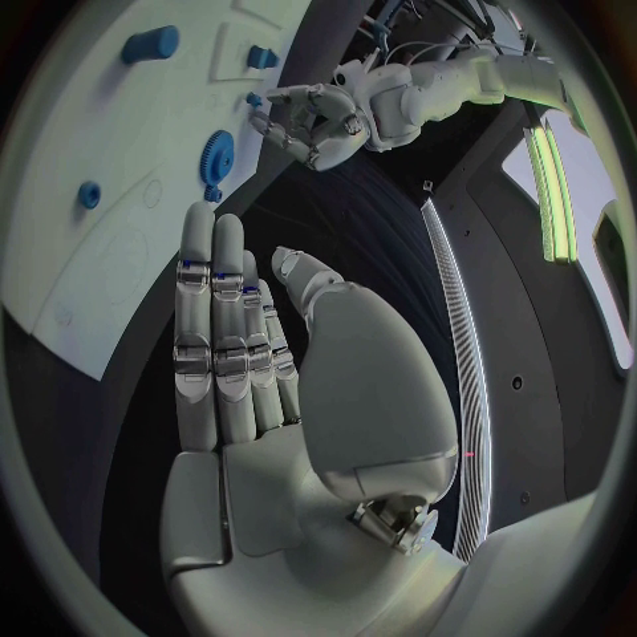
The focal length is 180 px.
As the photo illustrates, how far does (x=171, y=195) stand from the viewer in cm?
13.9

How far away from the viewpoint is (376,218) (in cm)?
136.3

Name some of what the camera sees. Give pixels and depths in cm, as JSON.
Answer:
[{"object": "gear", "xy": [216, 157], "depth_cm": 16.5}]

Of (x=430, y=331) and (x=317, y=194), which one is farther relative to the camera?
(x=430, y=331)

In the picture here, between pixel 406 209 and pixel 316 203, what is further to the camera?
pixel 406 209

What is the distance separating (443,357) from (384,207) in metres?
1.263

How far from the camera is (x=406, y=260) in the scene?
4.674 feet

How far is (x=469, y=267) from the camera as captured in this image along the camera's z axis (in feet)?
4.869

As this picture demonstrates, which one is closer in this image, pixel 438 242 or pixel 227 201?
pixel 227 201

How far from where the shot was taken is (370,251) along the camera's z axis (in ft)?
3.679

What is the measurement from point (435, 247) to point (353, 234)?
5.880ft

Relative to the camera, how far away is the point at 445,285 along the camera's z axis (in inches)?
69.94

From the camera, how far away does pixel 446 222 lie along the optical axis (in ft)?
6.395

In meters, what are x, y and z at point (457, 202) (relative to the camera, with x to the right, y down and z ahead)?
(1.981, -1.274, 1.805)

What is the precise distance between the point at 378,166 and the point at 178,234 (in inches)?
111.37

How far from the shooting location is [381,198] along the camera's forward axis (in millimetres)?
1643

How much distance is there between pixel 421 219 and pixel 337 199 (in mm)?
2073

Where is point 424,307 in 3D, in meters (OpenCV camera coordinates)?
(0.921, -0.066, 1.332)
